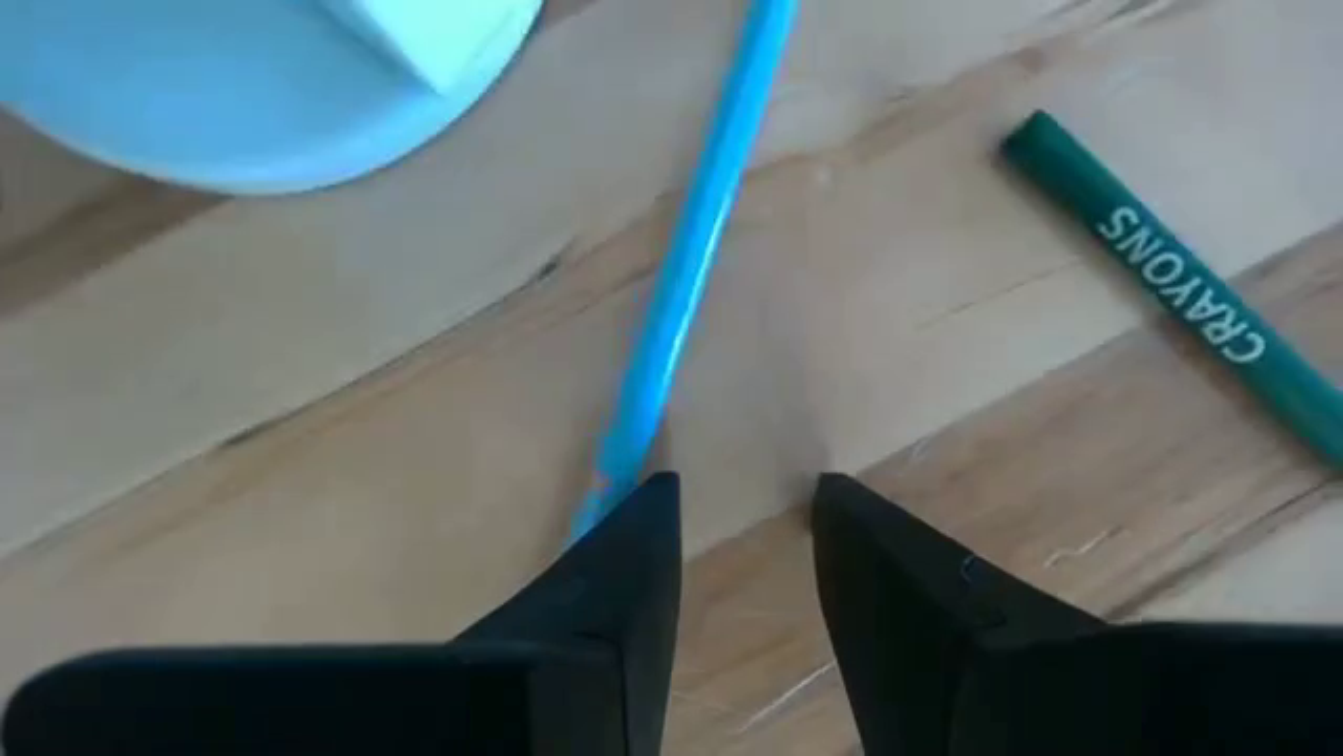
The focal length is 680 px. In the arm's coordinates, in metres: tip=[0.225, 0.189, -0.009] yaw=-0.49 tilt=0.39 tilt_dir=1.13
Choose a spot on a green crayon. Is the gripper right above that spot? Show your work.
Green crayon: pixel (1165, 240)
Spot straight below the gripper: (748, 492)
Gap right in the picture: about 0.068 m
Gap up in the picture: about 0.041 m
Picture right, in the arm's axes = (cos(yaw), sin(yaw)) = (cos(-0.49), sin(-0.49)) = (0.882, -0.471)
Picture up, in the arm's axes = (-sin(yaw), cos(yaw)) = (0.471, 0.882)
Move = gap right * picture right + gap up * picture up = 0.068 * (0.882, -0.471) + 0.041 * (0.471, 0.882) = (0.079, 0.004) m
Target = tip + move = (0.225, 0.189) + (0.079, 0.004) = (0.304, 0.193) m
Length of the move = sqrt(0.079^2 + 0.004^2) = 0.079 m
Lined up (within 0.02 m)? 0.079 >= 0.02, so no
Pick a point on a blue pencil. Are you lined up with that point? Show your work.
Blue pencil: pixel (683, 295)
Spot straight below the gripper: (748, 492)
Gap right in the picture: about -0.011 m
Gap up in the picture: about 0.033 m
Picture right, in the arm's axes = (cos(yaw), sin(yaw)) = (cos(-0.49), sin(-0.49)) = (0.882, -0.471)
Picture up, in the arm's axes = (-sin(yaw), cos(yaw)) = (0.471, 0.882)
Move = gap right * picture right + gap up * picture up = -0.011 * (0.882, -0.471) + 0.033 * (0.471, 0.882) = (0.006, 0.034) m
Target = tip + move = (0.225, 0.189) + (0.006, 0.034) = (0.231, 0.223) m
Length of the move = sqrt(0.006^2 + 0.034^2) = 0.035 m
Lined up (within 0.02 m)? 0.035 >= 0.02, so no
